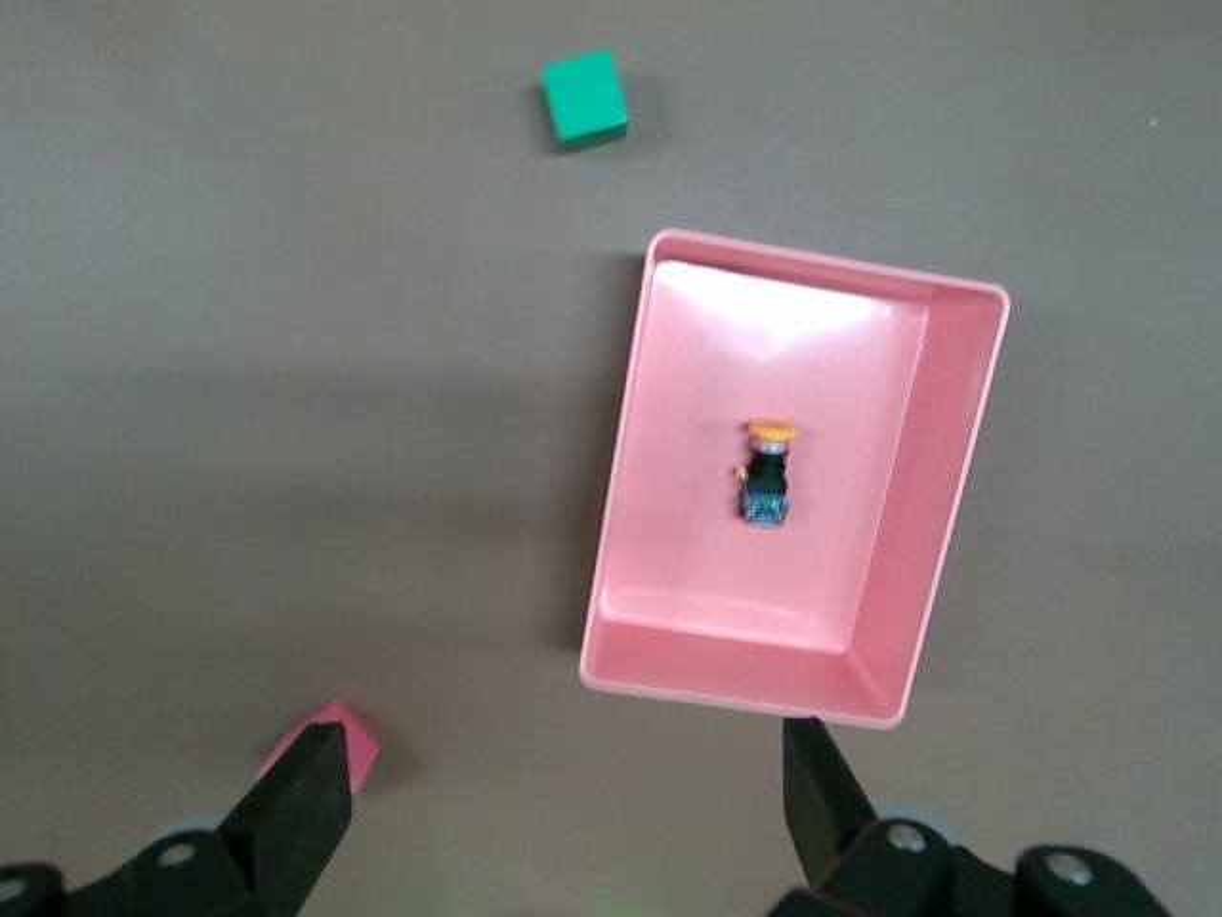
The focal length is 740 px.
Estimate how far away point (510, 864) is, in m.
0.686
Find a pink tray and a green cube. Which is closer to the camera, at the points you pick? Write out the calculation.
Pink tray: pixel (799, 619), depth ≈ 63.4 cm
Green cube: pixel (583, 90), depth ≈ 50.2 cm
Compare the depths: 50.2 < 63.4
Closer to the camera: green cube
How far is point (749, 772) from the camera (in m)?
0.666
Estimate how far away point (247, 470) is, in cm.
60.8
